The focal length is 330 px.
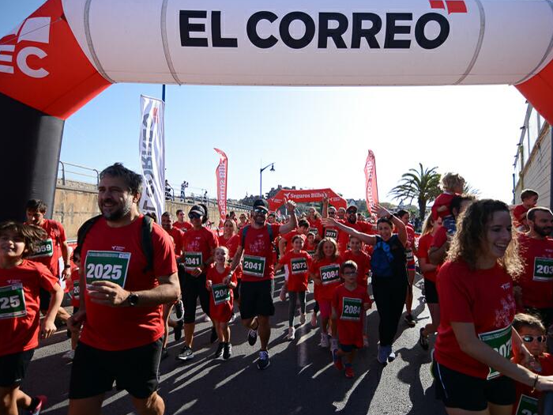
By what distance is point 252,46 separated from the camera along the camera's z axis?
4.59m

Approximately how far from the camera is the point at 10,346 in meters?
2.81

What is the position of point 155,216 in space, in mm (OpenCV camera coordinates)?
(-2071, 151, 5725)

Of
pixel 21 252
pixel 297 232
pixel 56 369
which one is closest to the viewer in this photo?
pixel 21 252

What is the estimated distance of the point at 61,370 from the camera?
14.4ft

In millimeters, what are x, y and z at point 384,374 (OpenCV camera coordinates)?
(1397, 2155, 4202)

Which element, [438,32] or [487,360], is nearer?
[487,360]

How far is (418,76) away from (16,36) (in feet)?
18.6

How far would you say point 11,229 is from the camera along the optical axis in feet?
9.86

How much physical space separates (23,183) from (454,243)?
556cm

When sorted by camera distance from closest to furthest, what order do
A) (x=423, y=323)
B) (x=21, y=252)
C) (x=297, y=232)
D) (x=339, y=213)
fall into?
(x=21, y=252)
(x=423, y=323)
(x=297, y=232)
(x=339, y=213)

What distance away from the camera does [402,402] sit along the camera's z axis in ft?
11.6

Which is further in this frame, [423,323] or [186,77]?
[423,323]

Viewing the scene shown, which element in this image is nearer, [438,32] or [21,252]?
[21,252]

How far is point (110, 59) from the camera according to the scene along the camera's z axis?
4.77 metres

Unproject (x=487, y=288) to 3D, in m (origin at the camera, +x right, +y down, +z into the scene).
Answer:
(1.23, 0.47, 1.88)

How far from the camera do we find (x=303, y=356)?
190 inches

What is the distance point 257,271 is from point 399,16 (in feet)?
13.2

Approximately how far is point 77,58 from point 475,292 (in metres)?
5.57

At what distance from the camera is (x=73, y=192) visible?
1236 cm

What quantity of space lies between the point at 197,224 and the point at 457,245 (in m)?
4.34

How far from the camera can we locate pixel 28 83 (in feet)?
15.5

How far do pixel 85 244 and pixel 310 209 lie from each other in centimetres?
920
